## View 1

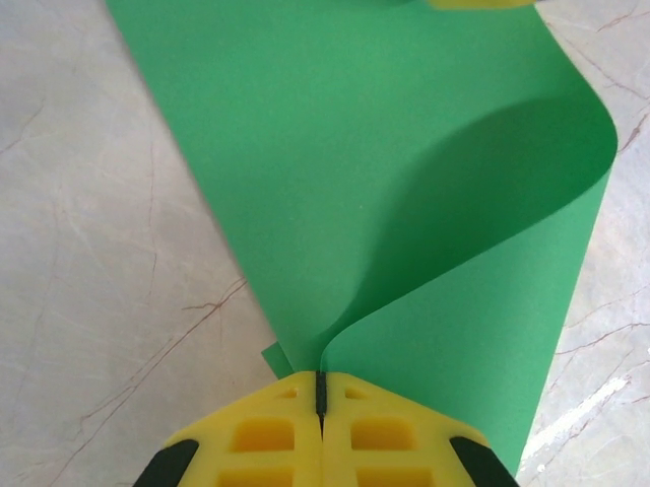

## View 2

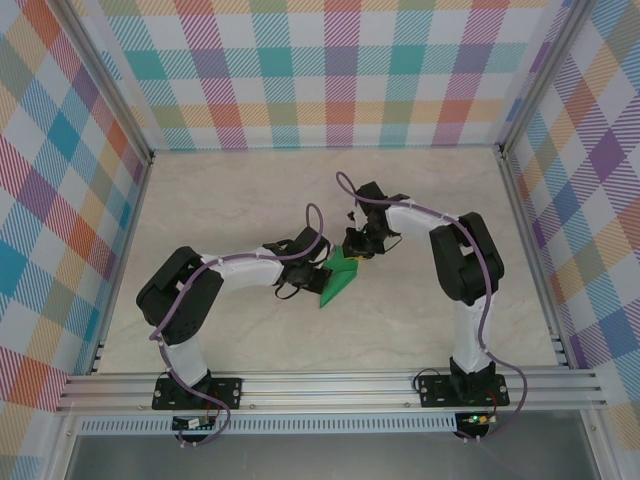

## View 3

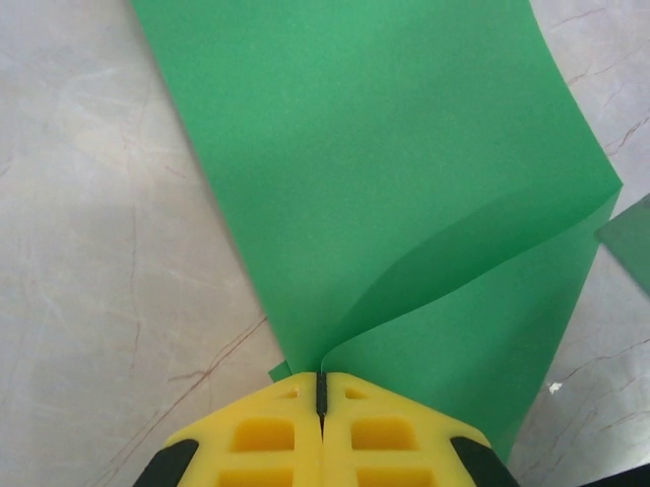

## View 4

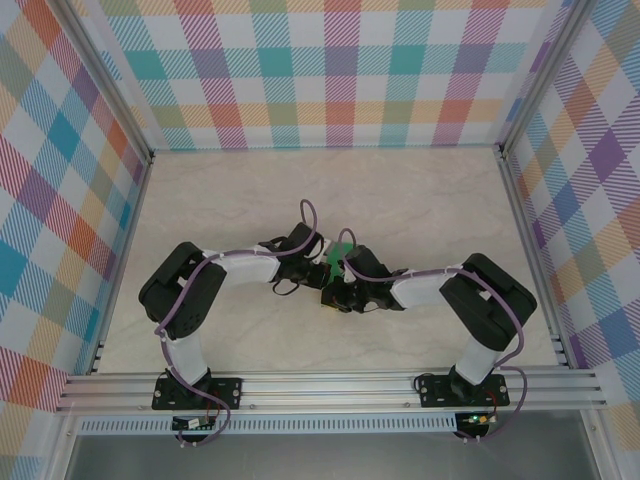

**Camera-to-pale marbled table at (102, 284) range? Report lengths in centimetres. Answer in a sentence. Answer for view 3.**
The range from the camera to the pale marbled table at (102, 284) is 7.9 centimetres.

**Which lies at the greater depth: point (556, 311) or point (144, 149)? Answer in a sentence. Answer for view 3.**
Of the two, point (556, 311) and point (144, 149), the farther is point (556, 311).

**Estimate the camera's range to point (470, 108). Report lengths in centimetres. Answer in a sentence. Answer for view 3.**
Measured from the camera, point (470, 108) is 10.3 centimetres away.

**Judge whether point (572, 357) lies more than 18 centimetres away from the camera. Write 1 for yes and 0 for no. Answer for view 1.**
0

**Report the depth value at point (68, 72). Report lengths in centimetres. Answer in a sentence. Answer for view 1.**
The depth at point (68, 72) is 8.2 centimetres.

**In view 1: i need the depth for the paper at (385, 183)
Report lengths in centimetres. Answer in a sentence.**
Along the camera's viewing axis, the paper at (385, 183) is 9.7 centimetres out.

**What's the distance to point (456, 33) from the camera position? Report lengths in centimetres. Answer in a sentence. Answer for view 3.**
Along the camera's viewing axis, point (456, 33) is 10.1 centimetres out.

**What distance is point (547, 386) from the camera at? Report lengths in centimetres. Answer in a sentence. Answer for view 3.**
Point (547, 386) sits 12.0 centimetres from the camera.

